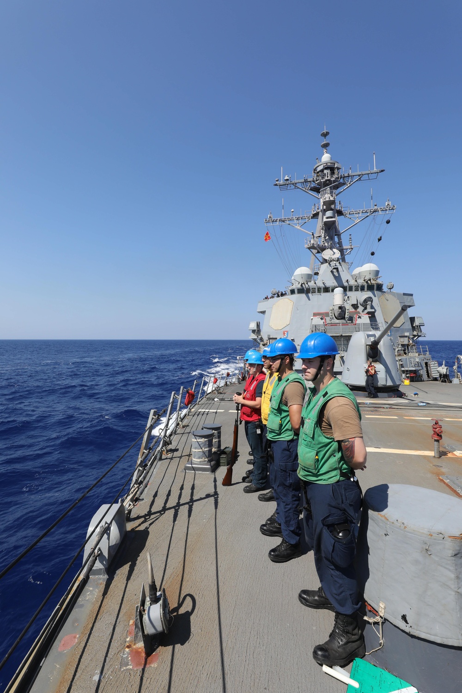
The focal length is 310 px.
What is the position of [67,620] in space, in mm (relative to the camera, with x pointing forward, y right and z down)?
(2395, -1270, 2125)

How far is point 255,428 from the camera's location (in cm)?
441

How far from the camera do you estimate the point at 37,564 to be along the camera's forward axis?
6078mm

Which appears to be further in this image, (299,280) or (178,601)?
(299,280)

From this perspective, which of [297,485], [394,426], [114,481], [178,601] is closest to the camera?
[178,601]

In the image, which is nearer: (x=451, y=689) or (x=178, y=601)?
(x=451, y=689)

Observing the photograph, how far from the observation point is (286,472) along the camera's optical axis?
10.1 feet

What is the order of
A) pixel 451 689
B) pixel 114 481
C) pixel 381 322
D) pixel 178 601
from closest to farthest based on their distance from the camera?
pixel 451 689
pixel 178 601
pixel 114 481
pixel 381 322

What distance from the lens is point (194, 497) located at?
14.4 feet

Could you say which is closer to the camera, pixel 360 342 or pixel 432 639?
pixel 432 639

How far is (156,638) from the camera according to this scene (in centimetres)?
219

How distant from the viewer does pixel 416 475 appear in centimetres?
493

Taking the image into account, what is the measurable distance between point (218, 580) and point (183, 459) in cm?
324

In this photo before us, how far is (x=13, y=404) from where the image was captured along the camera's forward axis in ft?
70.1

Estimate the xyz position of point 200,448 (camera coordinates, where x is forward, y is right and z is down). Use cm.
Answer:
(528, -52, 174)

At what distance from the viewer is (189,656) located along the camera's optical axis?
2.07 metres

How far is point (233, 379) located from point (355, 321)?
32.6 ft

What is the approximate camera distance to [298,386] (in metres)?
2.98

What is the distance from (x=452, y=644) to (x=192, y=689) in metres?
1.61

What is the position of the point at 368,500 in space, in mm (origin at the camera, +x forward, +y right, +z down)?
(2225, 993, 1106)

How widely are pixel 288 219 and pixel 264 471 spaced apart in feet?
75.9

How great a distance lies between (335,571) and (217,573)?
127 centimetres

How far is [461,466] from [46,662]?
19.9 feet
